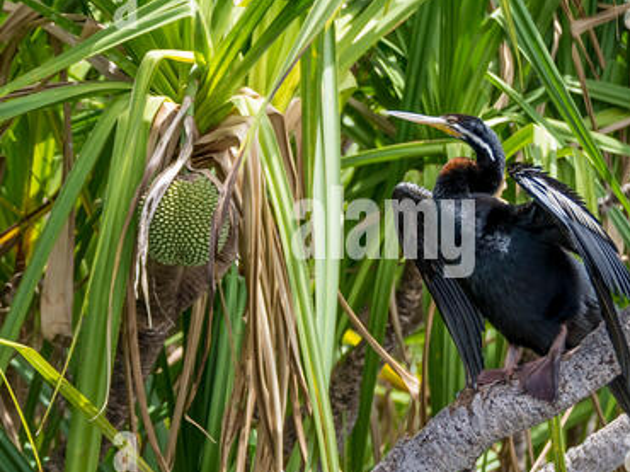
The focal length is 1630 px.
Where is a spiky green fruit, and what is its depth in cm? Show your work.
Location: (184, 224)
Edges: (171, 264), (201, 176)
Size in pixels = √((201 − 171)² + (264 − 176)²) = 93 px
Actual size ≈ 15.6 cm
Depth = focal length × actual size / size in pixels = 1630 × 15.6 / 93 = 273.4 cm
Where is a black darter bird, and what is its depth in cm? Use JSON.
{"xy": [532, 275], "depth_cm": 310.9}
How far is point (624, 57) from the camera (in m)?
3.942
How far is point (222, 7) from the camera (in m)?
2.962
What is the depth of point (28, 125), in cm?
359.2
